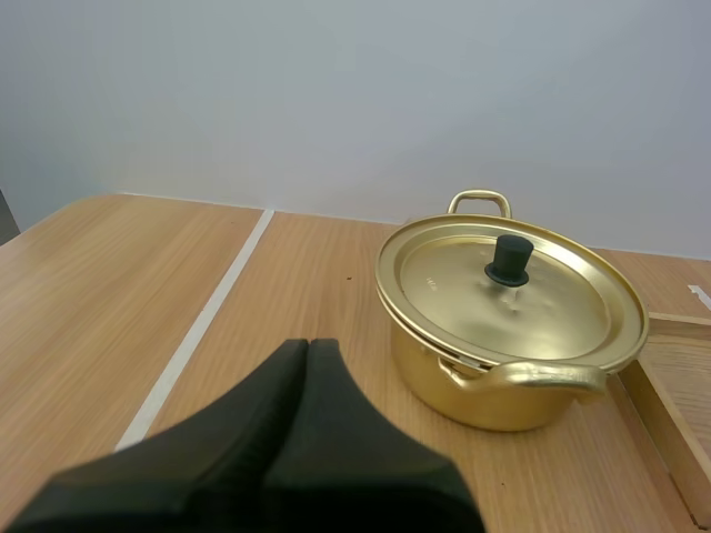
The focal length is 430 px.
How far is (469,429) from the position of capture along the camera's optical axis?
0.27 m

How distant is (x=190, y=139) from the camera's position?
0.47 m

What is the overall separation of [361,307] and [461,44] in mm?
253

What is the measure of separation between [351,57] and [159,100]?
207 mm

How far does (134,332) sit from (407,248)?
0.691 ft

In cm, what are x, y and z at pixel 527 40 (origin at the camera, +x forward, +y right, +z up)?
(38.1, 14.6, 20.0)

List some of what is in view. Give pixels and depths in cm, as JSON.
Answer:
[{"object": "table", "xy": [134, 289], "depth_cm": 36.2}, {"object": "pot", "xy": [489, 391], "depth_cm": 21.3}]

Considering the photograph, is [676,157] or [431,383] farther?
[676,157]

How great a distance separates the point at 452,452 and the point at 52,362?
26.7 cm

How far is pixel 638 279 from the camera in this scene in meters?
0.44

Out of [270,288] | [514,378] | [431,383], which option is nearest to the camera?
[514,378]

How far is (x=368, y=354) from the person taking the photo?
0.32 metres

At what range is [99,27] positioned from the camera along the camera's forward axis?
411 mm

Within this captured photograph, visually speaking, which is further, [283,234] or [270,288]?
[283,234]

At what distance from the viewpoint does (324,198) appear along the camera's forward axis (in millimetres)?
489

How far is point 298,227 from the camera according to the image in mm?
480

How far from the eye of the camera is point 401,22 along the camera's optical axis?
0.38m

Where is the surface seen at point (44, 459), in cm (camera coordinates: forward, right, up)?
(23.0, -17.1, -10.4)
